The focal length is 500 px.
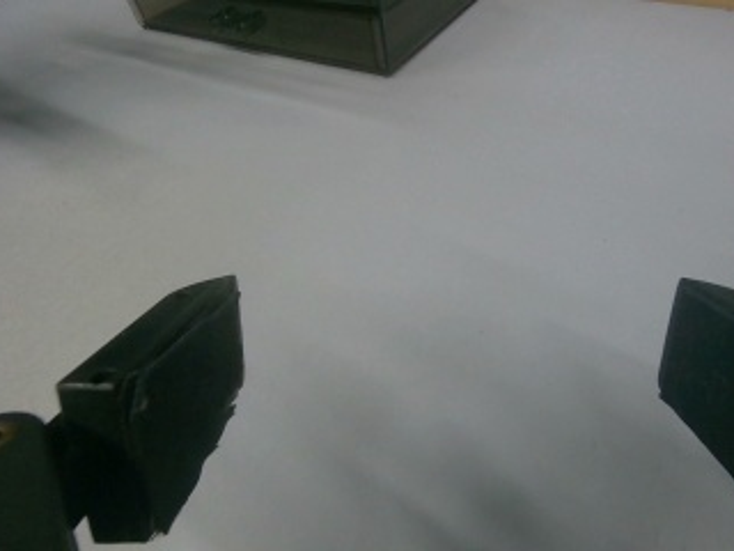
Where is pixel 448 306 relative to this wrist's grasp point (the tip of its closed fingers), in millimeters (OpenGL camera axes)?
(12, -4, -63)

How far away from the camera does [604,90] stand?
0.807 feet

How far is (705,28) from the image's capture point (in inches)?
10.65

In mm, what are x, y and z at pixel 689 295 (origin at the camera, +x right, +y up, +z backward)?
(53, -3, -79)

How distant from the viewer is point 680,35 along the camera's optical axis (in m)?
0.270

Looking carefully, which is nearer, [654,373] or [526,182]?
[654,373]

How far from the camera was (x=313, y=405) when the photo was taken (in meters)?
0.159

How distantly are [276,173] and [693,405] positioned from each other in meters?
0.203

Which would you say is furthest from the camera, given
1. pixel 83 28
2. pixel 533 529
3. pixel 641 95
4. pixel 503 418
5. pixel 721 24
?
pixel 83 28

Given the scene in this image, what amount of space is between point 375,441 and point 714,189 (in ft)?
0.544

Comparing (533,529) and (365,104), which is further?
(365,104)

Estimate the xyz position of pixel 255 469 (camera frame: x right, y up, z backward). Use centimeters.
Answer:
(-3.2, -5.7, -14.8)

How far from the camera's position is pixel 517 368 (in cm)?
15.4

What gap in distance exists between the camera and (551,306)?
6.56 inches

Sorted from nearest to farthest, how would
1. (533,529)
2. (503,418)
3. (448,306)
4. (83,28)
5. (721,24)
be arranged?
(533,529) → (503,418) → (448,306) → (721,24) → (83,28)

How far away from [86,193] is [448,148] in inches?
7.09

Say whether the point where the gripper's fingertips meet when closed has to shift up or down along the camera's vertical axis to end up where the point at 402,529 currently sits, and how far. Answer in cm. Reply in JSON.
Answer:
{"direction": "down", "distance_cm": 6.0}

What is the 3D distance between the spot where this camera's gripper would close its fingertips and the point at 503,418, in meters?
0.054

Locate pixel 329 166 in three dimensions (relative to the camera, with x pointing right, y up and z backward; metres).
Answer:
(-0.018, 0.052, -0.240)

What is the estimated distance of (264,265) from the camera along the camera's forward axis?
0.203 metres

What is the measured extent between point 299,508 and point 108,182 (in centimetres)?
19.9

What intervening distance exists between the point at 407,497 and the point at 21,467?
10.1 cm

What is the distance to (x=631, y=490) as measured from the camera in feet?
0.412

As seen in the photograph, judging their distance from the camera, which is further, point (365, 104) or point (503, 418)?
point (365, 104)

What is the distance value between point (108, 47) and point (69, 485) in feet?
1.310

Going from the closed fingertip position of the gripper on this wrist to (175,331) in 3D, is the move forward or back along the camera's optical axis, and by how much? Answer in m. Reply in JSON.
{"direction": "back", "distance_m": 0.040}

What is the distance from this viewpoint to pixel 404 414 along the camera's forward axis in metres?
0.151
